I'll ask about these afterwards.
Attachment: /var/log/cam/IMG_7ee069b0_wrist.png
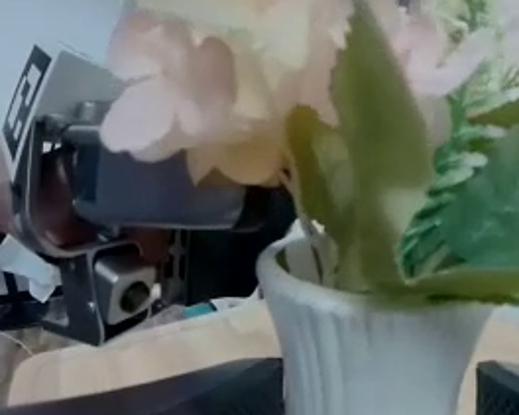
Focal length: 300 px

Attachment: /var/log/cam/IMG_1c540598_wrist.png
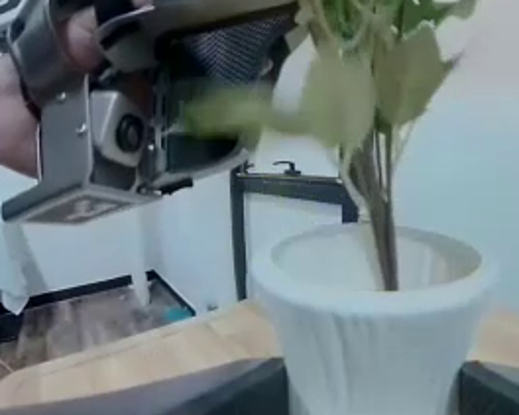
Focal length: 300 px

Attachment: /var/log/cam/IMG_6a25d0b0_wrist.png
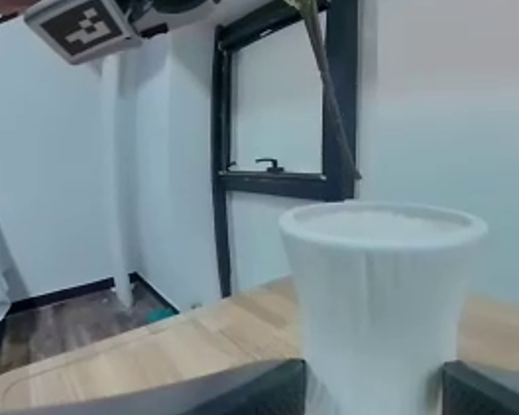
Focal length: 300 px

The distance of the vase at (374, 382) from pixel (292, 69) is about 1414 mm.
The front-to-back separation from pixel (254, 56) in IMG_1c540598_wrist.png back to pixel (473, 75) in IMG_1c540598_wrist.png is 569 mm.
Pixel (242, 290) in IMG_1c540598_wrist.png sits 1929 mm from the camera.
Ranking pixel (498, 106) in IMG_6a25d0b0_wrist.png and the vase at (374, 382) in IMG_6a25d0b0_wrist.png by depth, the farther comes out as pixel (498, 106) in IMG_6a25d0b0_wrist.png.
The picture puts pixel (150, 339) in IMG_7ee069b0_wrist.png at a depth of 513 mm.
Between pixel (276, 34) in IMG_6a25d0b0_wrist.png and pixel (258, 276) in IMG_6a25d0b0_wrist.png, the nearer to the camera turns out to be pixel (276, 34) in IMG_6a25d0b0_wrist.png.
